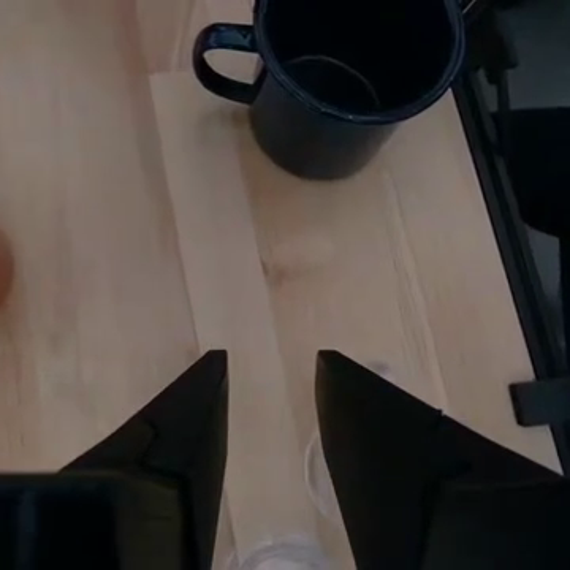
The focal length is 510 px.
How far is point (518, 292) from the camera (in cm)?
31.7
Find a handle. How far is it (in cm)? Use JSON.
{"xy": [222, 37], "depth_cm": 26.2}
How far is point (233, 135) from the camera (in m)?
0.322
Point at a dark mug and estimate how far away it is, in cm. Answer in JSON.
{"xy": [363, 56], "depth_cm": 31.8}
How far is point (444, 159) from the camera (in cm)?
33.1
